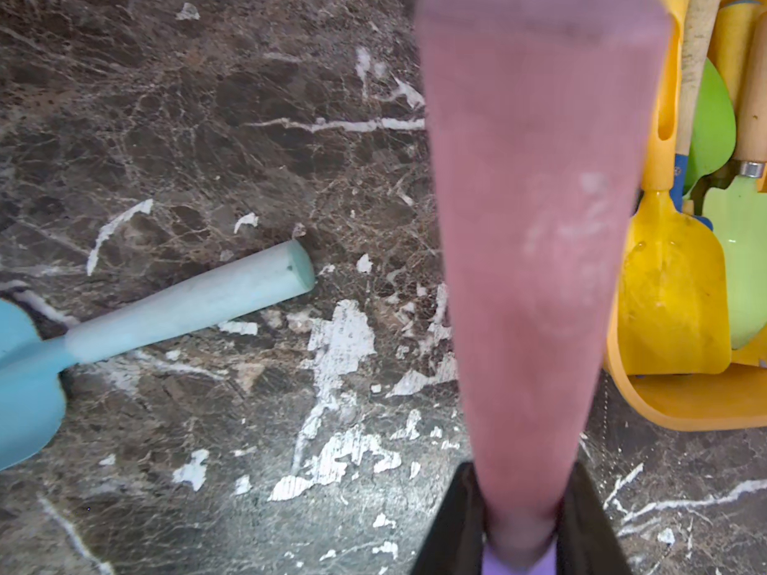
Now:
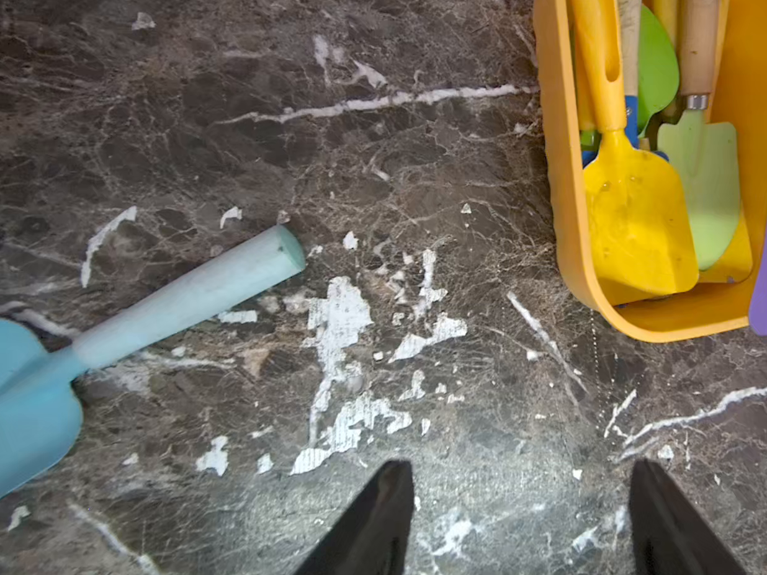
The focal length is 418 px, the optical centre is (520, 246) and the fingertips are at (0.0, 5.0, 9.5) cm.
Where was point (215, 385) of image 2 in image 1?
[205, 395]
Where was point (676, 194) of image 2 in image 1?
[716, 267]
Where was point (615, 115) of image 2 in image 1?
[661, 175]
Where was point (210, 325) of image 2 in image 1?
[209, 333]
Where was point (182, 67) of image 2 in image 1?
[219, 63]
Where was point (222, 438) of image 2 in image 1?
[203, 452]
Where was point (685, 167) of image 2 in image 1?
[729, 236]
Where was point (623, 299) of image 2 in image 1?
[642, 369]
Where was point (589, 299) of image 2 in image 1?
[605, 362]
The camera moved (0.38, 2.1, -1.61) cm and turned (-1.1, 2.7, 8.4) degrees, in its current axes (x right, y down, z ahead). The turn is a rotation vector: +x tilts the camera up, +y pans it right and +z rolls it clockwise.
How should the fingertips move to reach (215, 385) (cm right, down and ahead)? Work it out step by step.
Match in image 1: (205, 395)
Lens distortion: small
Corrected for the turn = (205, 395) rotated by (1.1, -2.7, -8.4) degrees = (201, 438)
Shift in y = 438 - 385 = 53 px
Pixels from centre = 438 - 246 = 192 px
Depth = (focal length * move down - pixels from centre * move ahead) / shift = (418 * 2.1 - 192 * (-1.61)) / 53 = (877.8 - (-309.12)) / 53 = 1186.92 / 53 = 22.4 cm
Right of the camera ~ -16.3 cm
Down from the camera ~ 7.0 cm
From the fingertips = (right, down, depth) - fingertips = (-16.3, 7.0, 22.4) - (0.0, 5.0, 9.5) = (-16.3, 2.0, 12.9) cm
Between the fingers? no
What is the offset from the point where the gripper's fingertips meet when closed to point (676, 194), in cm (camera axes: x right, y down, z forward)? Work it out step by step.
Match in image 1: (716, 267)
Lens distortion: small, but non-square pixels can throw off triangulation
Depth ~ 25.0 cm
Right of the camera ~ 9.3 cm
Down from the camera ~ -2.9 cm
From the fingertips = (right, down, depth) - fingertips = (9.3, -2.9, 25.0) - (0.0, 5.0, 9.5) = (9.3, -7.9, 15.5) cm
Between the fingers? no
